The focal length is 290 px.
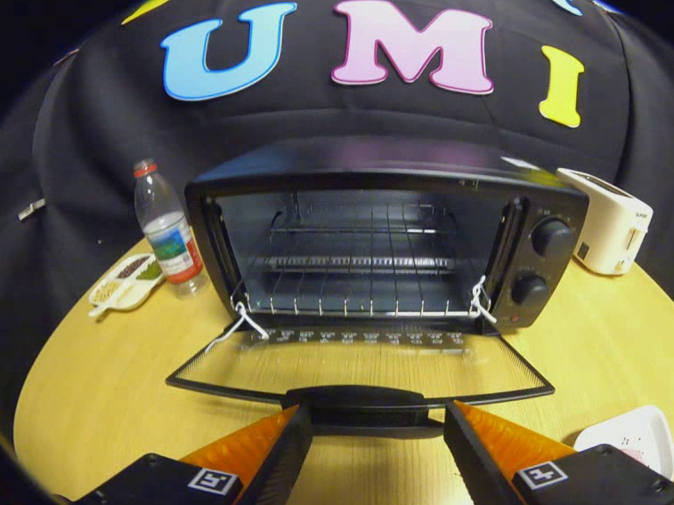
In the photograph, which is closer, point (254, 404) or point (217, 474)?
point (217, 474)

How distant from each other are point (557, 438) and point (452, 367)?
0.473ft

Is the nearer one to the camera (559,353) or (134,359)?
(559,353)

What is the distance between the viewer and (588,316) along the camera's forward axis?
28.2 cm

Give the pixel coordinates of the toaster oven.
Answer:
(388,244)

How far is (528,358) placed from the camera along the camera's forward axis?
247mm

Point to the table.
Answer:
[602,360]

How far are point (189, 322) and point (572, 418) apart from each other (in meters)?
0.482

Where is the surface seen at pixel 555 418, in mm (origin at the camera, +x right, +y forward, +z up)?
(205, 175, -177)

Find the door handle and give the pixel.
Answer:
[357,398]

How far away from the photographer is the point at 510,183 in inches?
7.44

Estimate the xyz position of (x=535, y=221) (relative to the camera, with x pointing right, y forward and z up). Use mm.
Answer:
(160, 200, 35)

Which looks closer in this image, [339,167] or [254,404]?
[339,167]

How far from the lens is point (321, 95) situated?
0.543 metres

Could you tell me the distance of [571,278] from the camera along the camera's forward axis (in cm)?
36.1

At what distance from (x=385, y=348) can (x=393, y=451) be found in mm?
127

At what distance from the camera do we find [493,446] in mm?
76

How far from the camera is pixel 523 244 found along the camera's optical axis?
214 millimetres

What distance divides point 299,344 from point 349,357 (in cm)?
6.1

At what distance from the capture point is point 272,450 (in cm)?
8.8
